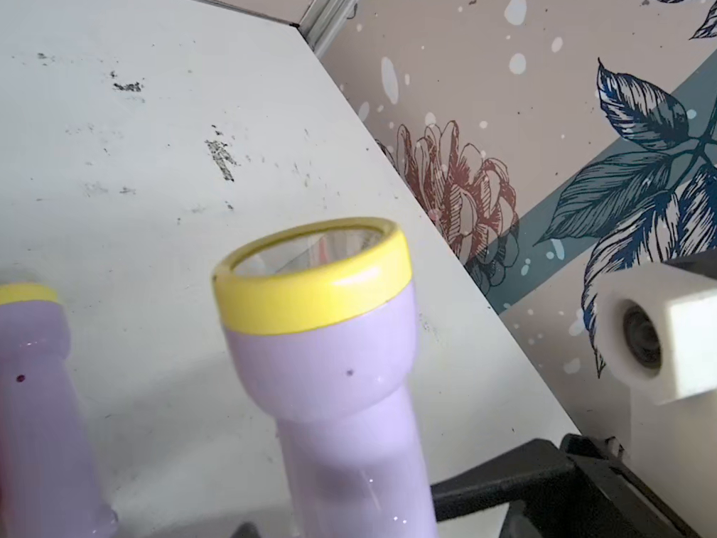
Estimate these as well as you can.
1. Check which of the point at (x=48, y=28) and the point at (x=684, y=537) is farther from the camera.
the point at (x=48, y=28)
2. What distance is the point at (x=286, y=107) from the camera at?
about 57.2 cm
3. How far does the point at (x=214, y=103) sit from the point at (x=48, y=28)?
about 14.1 cm
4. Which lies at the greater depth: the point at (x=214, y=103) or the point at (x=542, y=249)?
the point at (x=542, y=249)
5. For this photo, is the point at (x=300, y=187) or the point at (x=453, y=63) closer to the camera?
the point at (x=300, y=187)
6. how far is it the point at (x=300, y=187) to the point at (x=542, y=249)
about 34.9 cm
